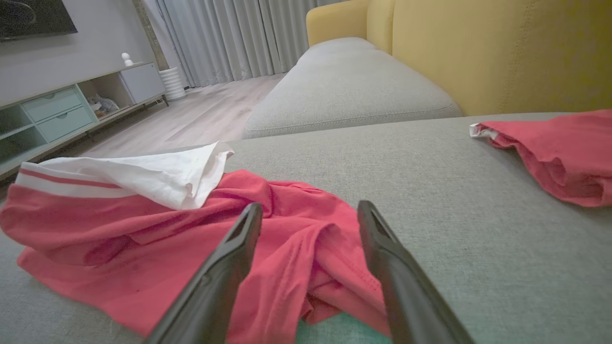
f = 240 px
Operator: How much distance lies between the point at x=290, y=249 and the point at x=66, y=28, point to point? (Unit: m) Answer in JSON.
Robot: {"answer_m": 3.04}
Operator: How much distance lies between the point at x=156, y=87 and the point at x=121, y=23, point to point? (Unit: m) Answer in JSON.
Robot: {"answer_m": 0.80}
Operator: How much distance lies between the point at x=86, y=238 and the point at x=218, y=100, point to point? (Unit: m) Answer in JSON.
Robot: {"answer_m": 2.72}
